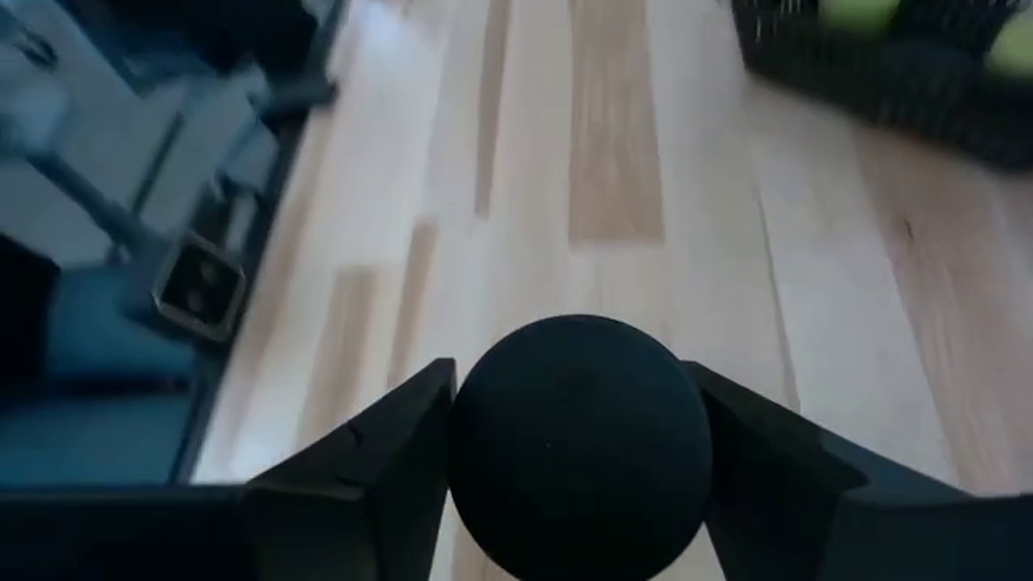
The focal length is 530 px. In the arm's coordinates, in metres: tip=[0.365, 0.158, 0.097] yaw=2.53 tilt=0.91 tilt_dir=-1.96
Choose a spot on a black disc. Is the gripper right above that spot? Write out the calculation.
Black disc: at (578, 430)
Spot straight below the gripper: (568, 383)
Error right in the picture ≈ 0.005 m
Error up in the picture ≈ -0.015 m
Picture right, in the arm's axes = (cos(yaw), sin(yaw)) = (cos(2.53), sin(2.53)) = (-0.819, 0.574)
Picture up, in the arm's axes = (-sin(yaw), cos(yaw)) = (-0.574, -0.819)
Move = error right × picture right + error up × picture up = 0.005 × (-0.819, 0.574) + (-0.015) × (-0.574, -0.819) = (0.005, 0.015) m
Target = tip + move = (0.365, 0.158) + (0.005, 0.015) = (0.370, 0.173) m
Distance to move = √(0.005² + 0.015²) = 0.016 m
Lined up (within 0.02 m)? 0.016 < 0.02, so yes
